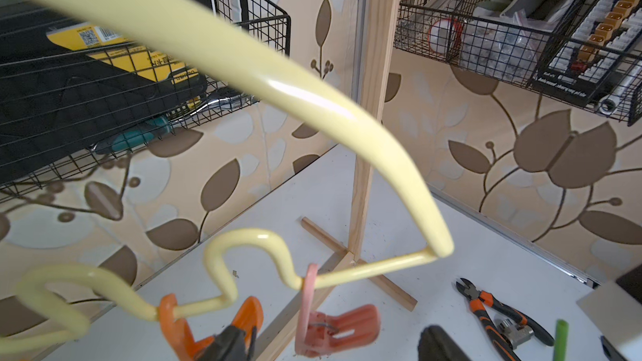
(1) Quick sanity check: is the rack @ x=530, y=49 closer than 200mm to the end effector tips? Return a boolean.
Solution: false
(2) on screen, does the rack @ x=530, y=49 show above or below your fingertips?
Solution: above
